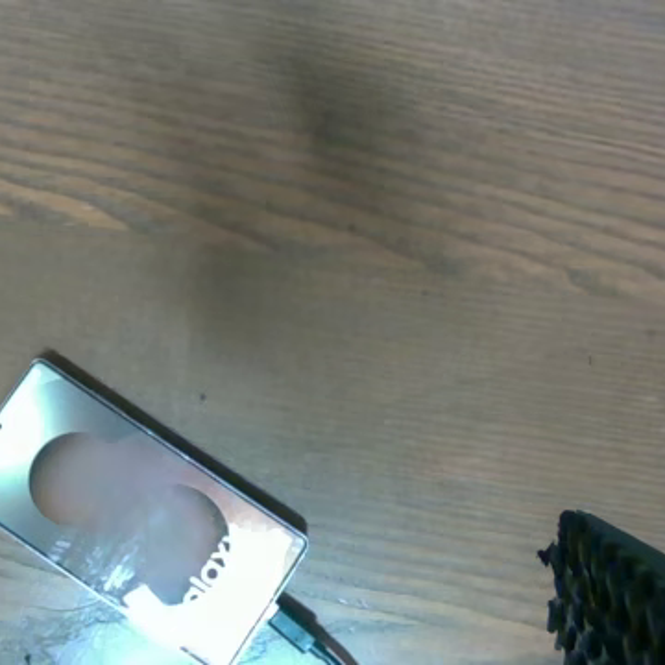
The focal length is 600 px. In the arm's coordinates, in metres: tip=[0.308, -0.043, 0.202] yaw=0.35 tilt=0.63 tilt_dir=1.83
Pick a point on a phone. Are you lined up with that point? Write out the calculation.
Phone: at (78, 473)
Going straight down, the gripper lands at: (237, 471)
Error right in the picture ≈ -0.077 m
Error up in the picture ≈ -0.002 m
Picture right, in the arm's axes = (cos(yaw), sin(yaw)) = (cos(0.35), sin(0.35)) = (0.939, 0.343)
Picture up, in the arm's axes = (-sin(yaw), cos(yaw)) = (-0.343, 0.939)
Move = error right * picture right + error up * picture up = -0.077 * (0.939, 0.343) + (-0.002) * (-0.343, 0.939) = (-0.072, -0.028) m
Target = tip + move = (0.308, -0.043) + (-0.072, -0.028) = (0.236, -0.071) m
Distance to move = sqrt((-0.072)^2 + (-0.028)^2) = 0.077 m
Lined up (within 0.02 m)? 0.077 >= 0.02, so no
